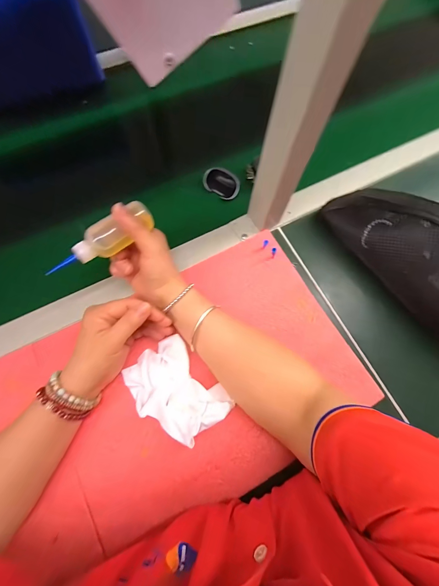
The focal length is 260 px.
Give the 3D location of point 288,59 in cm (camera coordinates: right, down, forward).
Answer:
(5.5, -18.3, 20.4)

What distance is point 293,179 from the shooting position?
1.007 feet

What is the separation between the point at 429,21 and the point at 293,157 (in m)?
1.141

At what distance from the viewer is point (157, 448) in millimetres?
300

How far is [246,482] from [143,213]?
12.74 inches

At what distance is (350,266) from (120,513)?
0.433 m

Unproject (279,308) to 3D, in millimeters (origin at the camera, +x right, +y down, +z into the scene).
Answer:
(83, 21, 358)

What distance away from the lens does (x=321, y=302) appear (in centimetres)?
36.8

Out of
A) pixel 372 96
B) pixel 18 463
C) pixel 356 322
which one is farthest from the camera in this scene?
pixel 372 96

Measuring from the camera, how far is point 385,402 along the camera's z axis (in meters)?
0.328

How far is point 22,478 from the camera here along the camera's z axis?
0.245 m

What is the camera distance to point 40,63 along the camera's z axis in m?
0.414

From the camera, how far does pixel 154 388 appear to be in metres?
0.307

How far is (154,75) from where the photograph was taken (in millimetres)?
207

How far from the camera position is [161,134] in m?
0.652

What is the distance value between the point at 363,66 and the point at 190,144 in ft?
2.845

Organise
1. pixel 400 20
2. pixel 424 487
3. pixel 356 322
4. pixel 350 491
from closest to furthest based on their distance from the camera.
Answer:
pixel 424 487 → pixel 350 491 → pixel 356 322 → pixel 400 20

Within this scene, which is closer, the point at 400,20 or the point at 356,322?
the point at 356,322

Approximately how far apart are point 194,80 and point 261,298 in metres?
0.521

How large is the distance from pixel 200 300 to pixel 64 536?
28.0 cm

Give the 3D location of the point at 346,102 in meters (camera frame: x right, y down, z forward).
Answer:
(0.545, -0.816, 1.114)

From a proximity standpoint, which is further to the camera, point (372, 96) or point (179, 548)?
point (372, 96)

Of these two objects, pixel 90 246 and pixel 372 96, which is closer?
pixel 90 246
